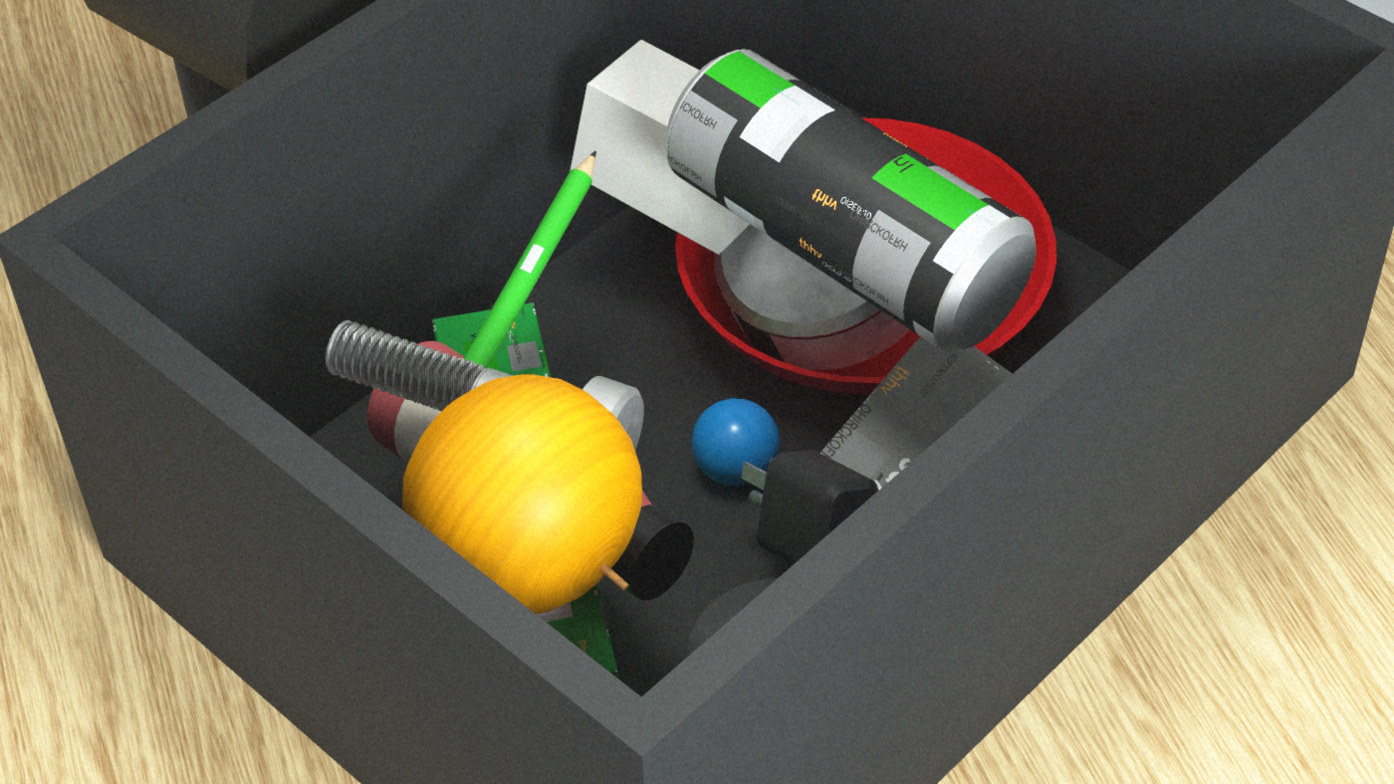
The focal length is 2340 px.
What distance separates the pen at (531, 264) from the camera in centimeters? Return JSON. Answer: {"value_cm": 83.9}
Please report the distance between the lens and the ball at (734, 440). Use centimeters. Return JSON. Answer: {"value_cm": 88.6}
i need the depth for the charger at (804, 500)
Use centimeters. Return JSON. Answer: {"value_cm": 82.7}
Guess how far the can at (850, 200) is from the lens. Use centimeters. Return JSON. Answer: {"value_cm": 79.8}
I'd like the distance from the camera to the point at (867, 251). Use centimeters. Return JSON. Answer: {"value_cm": 79.4}
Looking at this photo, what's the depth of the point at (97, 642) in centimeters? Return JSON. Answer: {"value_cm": 87.1}
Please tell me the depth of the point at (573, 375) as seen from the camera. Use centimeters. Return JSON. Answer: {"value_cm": 95.2}
